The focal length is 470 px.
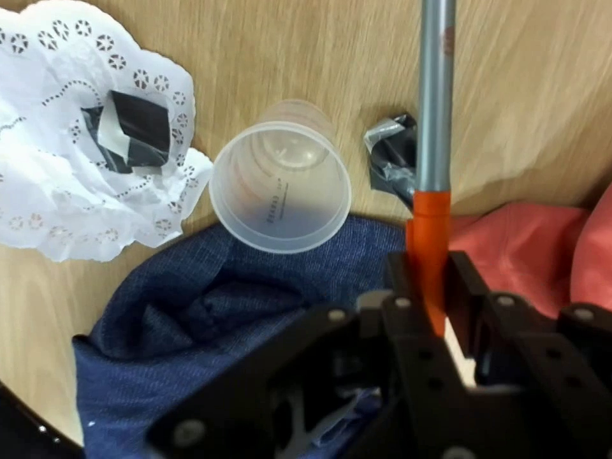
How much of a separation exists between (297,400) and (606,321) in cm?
7.9

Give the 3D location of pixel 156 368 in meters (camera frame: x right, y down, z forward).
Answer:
(-0.139, 0.130, 0.449)

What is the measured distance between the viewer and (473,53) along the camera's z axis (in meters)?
0.36

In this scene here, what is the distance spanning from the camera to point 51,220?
443 mm

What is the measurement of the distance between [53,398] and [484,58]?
0.63 metres

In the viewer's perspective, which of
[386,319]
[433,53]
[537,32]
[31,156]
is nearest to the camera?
[386,319]

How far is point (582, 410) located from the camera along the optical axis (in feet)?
0.25

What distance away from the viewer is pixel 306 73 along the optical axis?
38.1 cm

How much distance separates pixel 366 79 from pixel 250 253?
0.20m

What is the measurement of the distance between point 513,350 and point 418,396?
2.8 cm

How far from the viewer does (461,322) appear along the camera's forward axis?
0.14 meters

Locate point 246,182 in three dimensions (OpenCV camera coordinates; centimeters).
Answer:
(-4.5, -3.6, 36.2)

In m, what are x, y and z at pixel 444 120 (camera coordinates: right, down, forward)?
(0.046, -0.037, 0.153)

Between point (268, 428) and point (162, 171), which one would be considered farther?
point (162, 171)

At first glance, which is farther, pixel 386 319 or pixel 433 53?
pixel 433 53

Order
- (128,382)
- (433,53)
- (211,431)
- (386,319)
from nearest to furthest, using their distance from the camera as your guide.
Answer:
1. (211,431)
2. (386,319)
3. (433,53)
4. (128,382)

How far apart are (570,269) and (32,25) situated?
1.617ft

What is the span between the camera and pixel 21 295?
52.6 cm

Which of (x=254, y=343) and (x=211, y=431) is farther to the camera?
(x=254, y=343)

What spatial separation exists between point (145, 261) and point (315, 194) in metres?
0.19

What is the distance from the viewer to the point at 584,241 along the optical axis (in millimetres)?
387

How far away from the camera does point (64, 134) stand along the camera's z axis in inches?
15.85

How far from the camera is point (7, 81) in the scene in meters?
0.39
